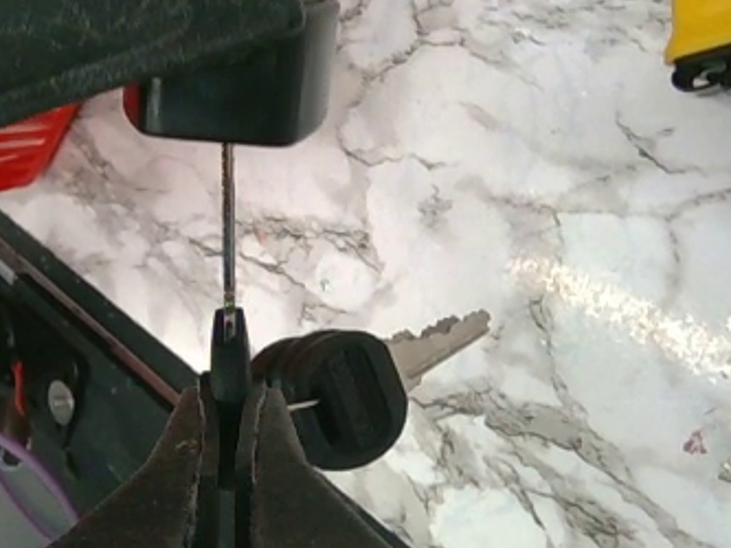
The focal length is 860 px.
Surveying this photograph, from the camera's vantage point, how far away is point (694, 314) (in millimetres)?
292

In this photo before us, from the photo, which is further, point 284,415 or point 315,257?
point 315,257

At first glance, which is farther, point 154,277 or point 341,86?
point 154,277

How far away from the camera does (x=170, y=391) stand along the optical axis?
1.609 feet

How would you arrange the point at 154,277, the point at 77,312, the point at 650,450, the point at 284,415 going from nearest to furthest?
the point at 284,415
the point at 650,450
the point at 154,277
the point at 77,312

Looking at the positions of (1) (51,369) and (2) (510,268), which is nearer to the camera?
(2) (510,268)

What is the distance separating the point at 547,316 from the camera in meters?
0.327

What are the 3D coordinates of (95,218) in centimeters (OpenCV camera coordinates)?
(-16.7, -3.5, 51.9)

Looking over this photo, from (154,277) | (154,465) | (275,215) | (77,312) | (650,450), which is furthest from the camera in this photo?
(77,312)

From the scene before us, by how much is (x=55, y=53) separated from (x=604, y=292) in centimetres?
25.2

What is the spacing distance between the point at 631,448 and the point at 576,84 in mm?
129

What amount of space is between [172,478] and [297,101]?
0.155 feet

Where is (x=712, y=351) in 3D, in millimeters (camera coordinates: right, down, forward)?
(111, 25, 290)

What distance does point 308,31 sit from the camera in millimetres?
102

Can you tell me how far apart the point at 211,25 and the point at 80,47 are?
15mm

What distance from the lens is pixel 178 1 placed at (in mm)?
90

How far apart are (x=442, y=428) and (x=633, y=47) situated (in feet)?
0.538

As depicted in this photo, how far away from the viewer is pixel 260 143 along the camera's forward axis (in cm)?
10.5

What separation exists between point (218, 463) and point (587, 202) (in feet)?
0.771

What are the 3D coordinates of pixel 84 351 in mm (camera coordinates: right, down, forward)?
(-181, 50, 539)

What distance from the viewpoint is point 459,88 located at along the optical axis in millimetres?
343

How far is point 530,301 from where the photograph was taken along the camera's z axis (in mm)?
331

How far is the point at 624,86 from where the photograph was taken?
0.989 ft
